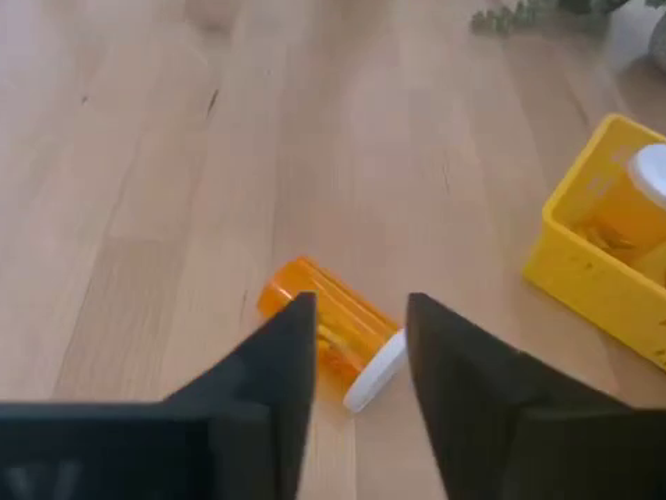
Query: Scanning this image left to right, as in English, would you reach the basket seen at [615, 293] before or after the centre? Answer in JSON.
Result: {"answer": "after"}
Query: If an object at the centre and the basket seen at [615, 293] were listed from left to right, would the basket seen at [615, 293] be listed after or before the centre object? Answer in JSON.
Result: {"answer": "after"}
